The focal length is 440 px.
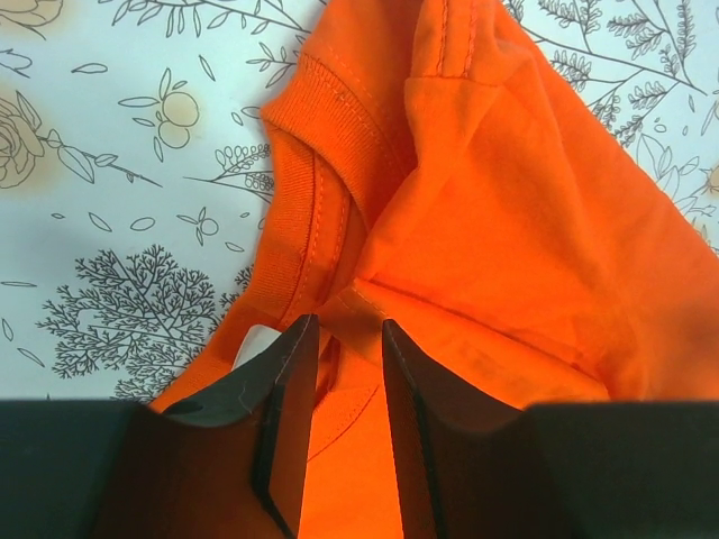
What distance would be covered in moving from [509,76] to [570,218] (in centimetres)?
6.4

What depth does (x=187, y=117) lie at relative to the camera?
130 millimetres

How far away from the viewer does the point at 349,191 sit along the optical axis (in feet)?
0.475

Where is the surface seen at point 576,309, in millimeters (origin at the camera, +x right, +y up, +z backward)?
(101, -16, -195)

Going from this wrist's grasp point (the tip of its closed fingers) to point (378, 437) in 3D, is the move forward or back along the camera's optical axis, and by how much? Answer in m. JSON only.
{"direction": "forward", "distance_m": 0.049}

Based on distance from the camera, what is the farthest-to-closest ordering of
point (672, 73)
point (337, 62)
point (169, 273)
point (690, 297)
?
point (690, 297) > point (672, 73) > point (169, 273) > point (337, 62)

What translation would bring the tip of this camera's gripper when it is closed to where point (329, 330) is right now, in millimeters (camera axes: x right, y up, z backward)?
(-6, -3, -10)

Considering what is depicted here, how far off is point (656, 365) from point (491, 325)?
4.11 inches

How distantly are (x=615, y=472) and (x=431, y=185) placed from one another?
11.3 cm

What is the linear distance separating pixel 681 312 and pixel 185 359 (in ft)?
0.758

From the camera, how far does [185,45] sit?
122mm

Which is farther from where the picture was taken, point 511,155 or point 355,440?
point 355,440

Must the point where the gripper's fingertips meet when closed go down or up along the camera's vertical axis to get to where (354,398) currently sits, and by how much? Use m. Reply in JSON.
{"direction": "down", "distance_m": 0.033}

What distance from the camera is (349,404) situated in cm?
18.3

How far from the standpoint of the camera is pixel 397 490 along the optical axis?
90 mm

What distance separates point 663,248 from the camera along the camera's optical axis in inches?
7.65

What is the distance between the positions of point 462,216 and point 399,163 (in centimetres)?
3.2

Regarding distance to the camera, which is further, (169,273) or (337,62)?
(169,273)

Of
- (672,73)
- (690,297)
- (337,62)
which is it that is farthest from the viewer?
(690,297)

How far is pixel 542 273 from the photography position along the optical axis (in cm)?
18.1

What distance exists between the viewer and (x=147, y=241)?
0.141 m

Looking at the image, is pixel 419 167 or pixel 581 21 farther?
pixel 581 21

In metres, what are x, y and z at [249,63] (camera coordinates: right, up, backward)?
(-0.030, 0.062, -0.128)

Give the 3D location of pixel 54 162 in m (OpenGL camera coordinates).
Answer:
(-0.085, 0.032, -0.125)

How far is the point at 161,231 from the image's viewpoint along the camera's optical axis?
5.54 inches

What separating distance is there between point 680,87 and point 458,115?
119 millimetres

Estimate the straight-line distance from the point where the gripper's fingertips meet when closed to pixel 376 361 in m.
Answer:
0.024
